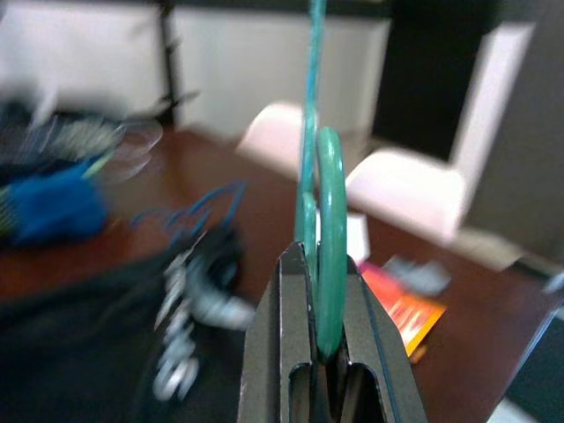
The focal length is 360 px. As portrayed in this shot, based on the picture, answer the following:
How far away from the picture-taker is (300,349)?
6.8 centimetres

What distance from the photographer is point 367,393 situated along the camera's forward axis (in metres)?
0.067

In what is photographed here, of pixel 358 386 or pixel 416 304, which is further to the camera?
pixel 416 304

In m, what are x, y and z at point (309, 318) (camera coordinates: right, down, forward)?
(0.006, 0.024, 0.075)

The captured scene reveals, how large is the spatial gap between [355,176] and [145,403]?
2.261 feet

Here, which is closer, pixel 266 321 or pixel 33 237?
pixel 266 321

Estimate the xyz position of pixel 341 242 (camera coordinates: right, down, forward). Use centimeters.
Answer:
(1.2, 0.8, 7.2)

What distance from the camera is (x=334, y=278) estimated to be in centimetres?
7.1

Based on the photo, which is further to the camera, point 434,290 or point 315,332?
point 434,290

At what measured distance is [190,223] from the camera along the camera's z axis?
0.662m

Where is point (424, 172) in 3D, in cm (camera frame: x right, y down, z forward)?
(32.9, -7.0, 81.3)

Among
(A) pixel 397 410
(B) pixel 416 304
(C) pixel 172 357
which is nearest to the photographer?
(A) pixel 397 410

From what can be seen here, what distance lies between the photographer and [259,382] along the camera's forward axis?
6.5cm

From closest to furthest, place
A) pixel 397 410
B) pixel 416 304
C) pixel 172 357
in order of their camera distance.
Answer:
pixel 397 410 < pixel 172 357 < pixel 416 304

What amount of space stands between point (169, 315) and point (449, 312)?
372 mm

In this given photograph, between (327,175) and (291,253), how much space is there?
2.8cm

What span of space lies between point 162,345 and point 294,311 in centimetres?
35.5

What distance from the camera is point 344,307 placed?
73 mm

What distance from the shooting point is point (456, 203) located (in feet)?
2.478

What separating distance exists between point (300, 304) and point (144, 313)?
0.392 metres

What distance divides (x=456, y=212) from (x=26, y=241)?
2.577 feet

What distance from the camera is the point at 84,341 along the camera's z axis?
388mm

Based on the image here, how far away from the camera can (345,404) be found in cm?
7.0
